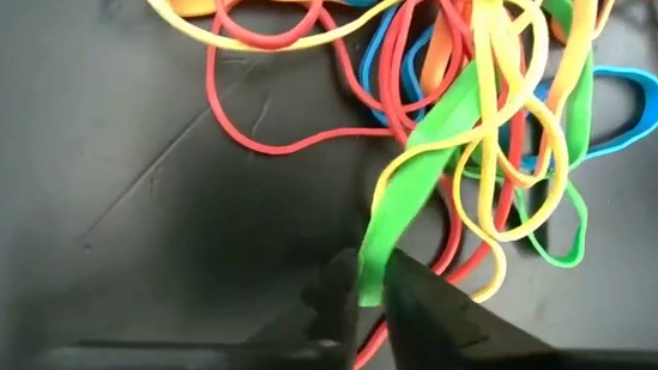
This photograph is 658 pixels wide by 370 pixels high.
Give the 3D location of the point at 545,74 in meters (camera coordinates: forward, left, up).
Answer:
(0.134, -0.074, 0.038)

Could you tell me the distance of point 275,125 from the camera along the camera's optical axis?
108mm

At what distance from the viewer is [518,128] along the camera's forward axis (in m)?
0.12

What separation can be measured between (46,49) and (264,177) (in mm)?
59

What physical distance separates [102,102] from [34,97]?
0.57 inches

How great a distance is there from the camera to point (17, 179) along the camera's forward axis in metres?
0.09

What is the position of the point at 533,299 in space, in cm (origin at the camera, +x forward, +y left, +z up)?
(14.4, -7.7, -4.3)

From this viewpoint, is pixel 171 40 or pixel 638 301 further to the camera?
pixel 638 301

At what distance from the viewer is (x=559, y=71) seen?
124 millimetres

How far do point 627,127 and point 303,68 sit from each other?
0.13 m

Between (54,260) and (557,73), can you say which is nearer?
(54,260)

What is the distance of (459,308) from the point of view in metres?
0.07

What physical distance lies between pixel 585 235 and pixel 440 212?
0.222 ft

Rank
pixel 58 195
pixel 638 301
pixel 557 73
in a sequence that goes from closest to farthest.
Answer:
pixel 58 195 < pixel 557 73 < pixel 638 301

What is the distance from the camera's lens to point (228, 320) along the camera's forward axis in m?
0.11

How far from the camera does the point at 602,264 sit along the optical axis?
0.15 m

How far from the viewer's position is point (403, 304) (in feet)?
0.23

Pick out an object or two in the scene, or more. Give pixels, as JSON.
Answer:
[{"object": "wide green band", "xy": [439, 109]}]
